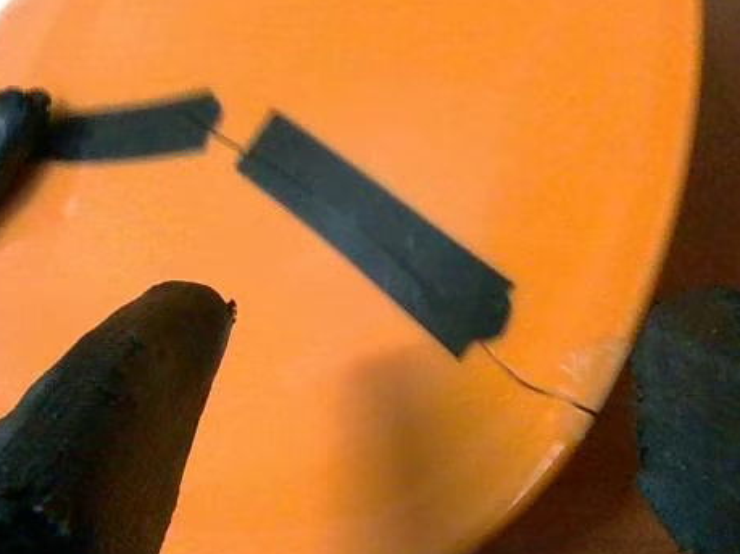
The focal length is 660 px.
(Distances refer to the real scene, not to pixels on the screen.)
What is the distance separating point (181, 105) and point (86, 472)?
0.456ft

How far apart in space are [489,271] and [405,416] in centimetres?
3.0

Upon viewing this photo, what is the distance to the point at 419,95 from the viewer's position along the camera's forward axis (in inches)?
5.38

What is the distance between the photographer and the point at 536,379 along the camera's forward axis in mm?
105

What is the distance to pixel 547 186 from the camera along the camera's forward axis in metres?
0.114

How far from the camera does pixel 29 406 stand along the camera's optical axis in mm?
66

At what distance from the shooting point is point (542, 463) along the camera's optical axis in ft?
0.329

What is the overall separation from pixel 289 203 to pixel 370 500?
68mm

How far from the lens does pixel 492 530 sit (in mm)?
100

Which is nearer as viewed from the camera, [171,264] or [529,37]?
[529,37]

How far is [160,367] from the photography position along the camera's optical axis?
0.079 meters

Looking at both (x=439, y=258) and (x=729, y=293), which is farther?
(x=439, y=258)

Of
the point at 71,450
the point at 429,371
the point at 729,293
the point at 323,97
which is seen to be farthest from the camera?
the point at 323,97

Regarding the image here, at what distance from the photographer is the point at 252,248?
148mm

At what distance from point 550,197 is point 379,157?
0.041 m

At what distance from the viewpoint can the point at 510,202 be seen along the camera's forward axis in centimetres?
11.8

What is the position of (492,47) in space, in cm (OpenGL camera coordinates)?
(2.5, 4.7, -12.9)

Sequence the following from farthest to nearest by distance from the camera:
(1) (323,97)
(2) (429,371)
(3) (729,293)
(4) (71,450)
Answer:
(1) (323,97), (2) (429,371), (3) (729,293), (4) (71,450)

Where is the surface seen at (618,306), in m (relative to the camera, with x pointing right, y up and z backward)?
(0.038, -0.005, -0.099)

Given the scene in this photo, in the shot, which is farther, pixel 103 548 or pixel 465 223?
pixel 465 223

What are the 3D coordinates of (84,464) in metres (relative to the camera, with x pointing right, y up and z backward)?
(-0.027, -0.018, -0.062)

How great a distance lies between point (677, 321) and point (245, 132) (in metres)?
0.114

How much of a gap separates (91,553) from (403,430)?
62 millimetres
